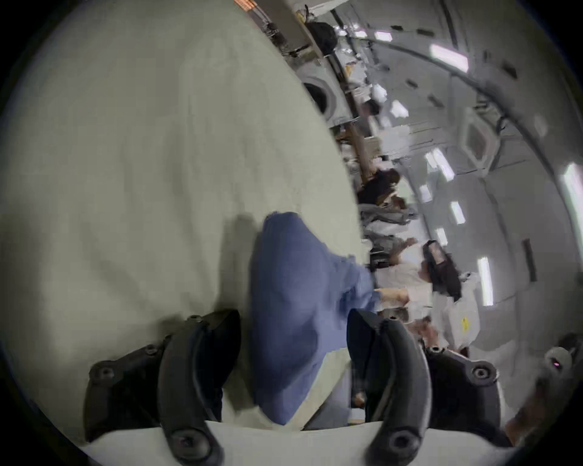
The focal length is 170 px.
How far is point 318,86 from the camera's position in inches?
36.00

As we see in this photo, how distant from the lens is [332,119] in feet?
3.848

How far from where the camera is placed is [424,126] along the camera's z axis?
339.1cm

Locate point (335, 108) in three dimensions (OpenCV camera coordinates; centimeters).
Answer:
(33.6, -95.9, 107.4)

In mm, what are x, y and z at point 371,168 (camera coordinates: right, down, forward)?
(790, -646, 1528)

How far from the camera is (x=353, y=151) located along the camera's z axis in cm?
142.0

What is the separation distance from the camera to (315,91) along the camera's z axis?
3.160 ft

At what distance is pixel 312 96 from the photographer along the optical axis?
3.316 ft

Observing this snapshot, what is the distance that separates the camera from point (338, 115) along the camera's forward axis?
112.4cm

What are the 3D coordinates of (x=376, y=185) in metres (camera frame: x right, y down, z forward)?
(0.853, -0.482, 1.562)

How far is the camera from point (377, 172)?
1.572 meters

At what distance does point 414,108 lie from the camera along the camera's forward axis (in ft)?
11.344
